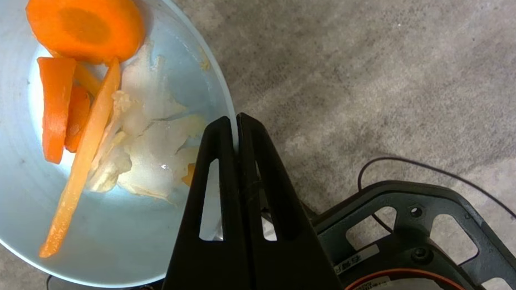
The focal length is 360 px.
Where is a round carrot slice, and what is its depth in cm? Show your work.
Position in the image: (86, 22)
Endpoints: (28, 1), (143, 39)
Apparent span = √((143 - 28)² + (39 - 1)²) = 121 px
Actual span ≈ 4.4 cm
Distance from the camera = focal length × actual span / apparent span = 360 × 4.4 / 121 = 13.1 cm
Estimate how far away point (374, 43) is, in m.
0.667
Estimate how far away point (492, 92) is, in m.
0.678
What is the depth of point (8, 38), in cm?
15.0
